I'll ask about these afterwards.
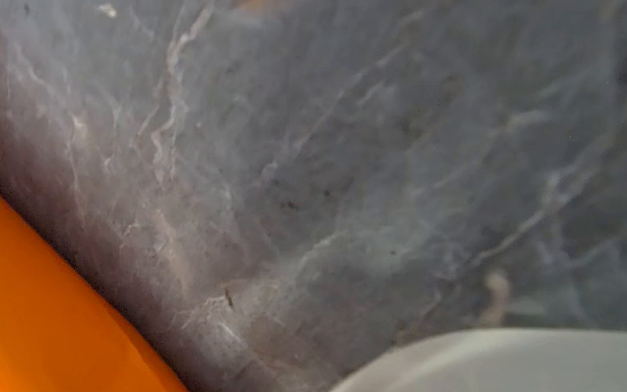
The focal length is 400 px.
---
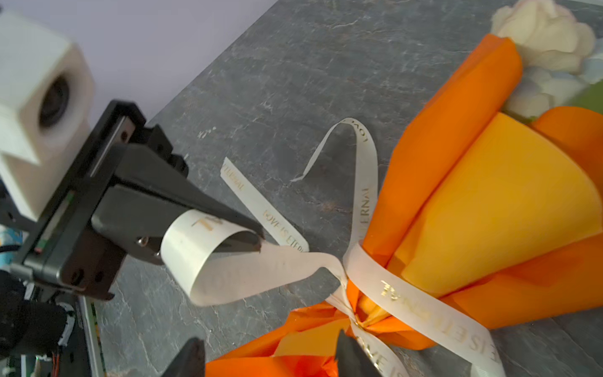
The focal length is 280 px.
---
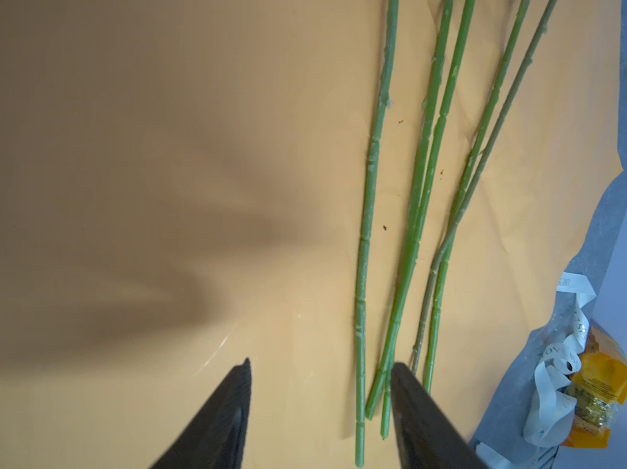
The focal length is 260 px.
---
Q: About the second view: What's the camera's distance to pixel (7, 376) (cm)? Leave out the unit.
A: 36.5
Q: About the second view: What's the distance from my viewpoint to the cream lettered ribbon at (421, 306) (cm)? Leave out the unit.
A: 21.0
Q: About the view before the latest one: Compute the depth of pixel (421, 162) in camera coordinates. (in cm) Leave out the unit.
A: 23.9
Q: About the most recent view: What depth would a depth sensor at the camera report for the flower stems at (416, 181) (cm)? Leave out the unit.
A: 16.2
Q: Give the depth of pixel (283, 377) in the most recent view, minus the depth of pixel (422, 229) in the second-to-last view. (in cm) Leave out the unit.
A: -8.2
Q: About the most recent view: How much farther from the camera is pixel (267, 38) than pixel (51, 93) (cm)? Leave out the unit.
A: 2.7
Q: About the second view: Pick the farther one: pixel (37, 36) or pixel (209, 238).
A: pixel (209, 238)
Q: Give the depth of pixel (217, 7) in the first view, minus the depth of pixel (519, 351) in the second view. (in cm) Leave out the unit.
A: -16.0
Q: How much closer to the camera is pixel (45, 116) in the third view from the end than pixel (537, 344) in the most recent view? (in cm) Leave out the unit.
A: 23.2
